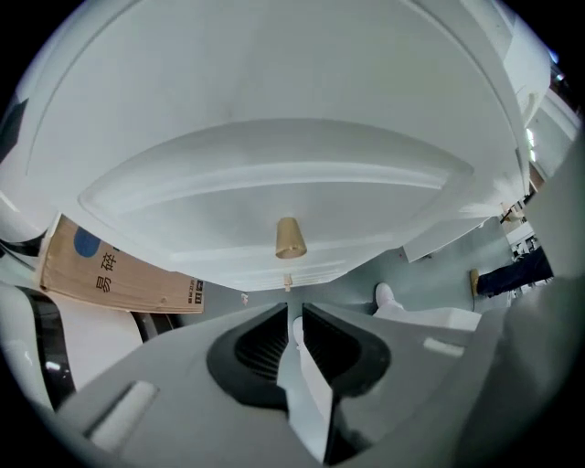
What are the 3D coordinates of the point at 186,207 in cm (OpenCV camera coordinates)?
(-7.0, -1.9, 7.6)

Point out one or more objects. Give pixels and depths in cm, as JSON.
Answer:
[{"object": "white vanity drawer", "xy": [275, 184], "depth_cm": 7.5}]

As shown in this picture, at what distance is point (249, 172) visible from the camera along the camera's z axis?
0.065 metres

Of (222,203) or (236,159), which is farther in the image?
(222,203)

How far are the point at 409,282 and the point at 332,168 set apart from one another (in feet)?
3.339

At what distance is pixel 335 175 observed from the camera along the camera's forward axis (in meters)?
0.076

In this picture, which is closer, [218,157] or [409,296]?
[218,157]

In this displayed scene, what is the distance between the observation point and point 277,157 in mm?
61

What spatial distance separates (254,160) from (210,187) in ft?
0.100

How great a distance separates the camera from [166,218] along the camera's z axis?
8.0cm

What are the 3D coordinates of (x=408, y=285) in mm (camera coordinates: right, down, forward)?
(721, 313, 700)

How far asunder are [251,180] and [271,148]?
21 millimetres

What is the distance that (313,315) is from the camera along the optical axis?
0.089 metres

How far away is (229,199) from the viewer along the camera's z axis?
0.260 ft

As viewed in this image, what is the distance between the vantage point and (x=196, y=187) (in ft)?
0.216

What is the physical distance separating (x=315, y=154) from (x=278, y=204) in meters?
0.041

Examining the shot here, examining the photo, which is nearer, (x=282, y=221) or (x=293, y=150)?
(x=293, y=150)

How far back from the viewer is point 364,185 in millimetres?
85
